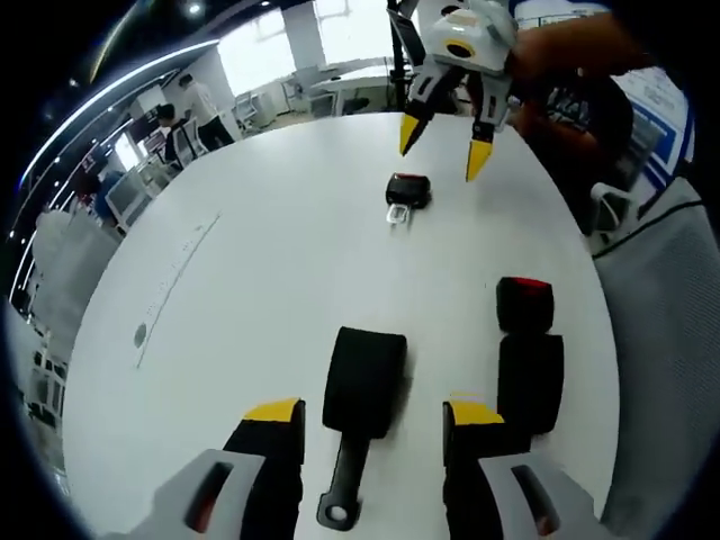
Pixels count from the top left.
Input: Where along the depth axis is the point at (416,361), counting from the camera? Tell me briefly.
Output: From where the picture was taken, the point at (416,361) is about 7.0 inches away.
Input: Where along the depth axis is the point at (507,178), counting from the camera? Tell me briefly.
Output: From where the picture was taken, the point at (507,178) is about 12.1 inches away.
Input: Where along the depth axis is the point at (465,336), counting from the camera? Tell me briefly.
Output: From where the picture was taken, the point at (465,336) is about 7.2 inches away.
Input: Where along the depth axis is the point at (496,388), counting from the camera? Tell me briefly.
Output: From where the picture was taken, the point at (496,388) is about 6.1 inches away.
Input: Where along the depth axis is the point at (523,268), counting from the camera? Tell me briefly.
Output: From where the picture was taken, the point at (523,268) is about 8.4 inches away.
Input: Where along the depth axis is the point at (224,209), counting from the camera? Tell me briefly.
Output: From where the picture was taken, the point at (224,209) is about 13.9 inches away.
